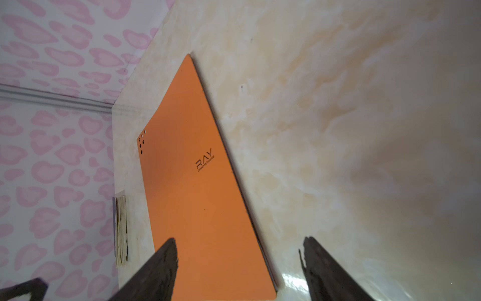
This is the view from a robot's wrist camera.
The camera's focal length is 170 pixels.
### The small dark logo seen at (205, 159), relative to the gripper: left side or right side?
I'd say left.

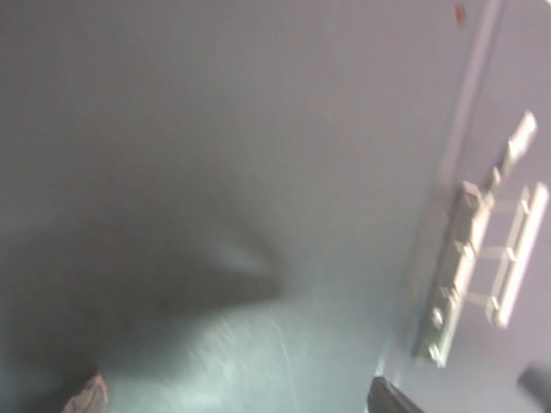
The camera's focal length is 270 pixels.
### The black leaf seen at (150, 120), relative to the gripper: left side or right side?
I'd say left.

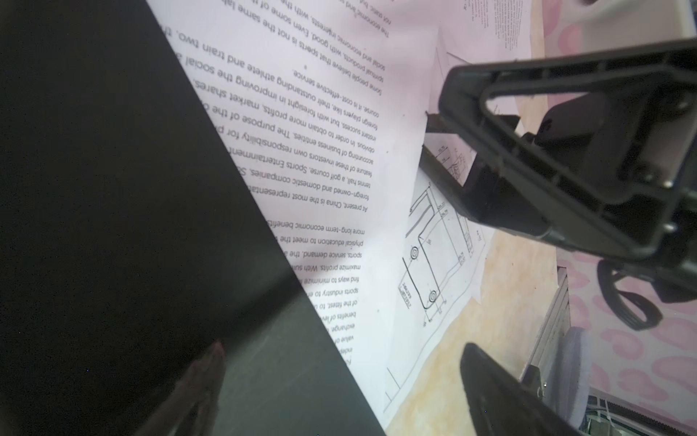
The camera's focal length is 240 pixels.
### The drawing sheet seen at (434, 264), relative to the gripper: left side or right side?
I'd say right.

